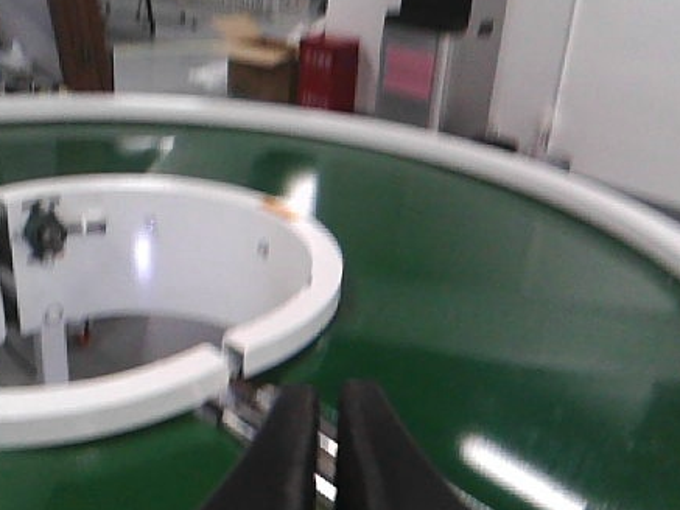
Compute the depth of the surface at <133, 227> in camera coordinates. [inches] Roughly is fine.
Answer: 47 inches
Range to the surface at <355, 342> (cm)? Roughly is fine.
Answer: 89 centimeters
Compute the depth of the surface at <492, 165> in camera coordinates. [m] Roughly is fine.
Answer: 1.48 meters
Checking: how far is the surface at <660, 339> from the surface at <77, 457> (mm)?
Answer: 687 millimeters
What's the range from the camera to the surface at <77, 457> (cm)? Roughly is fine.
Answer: 67 centimeters
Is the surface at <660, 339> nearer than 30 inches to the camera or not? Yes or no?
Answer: no
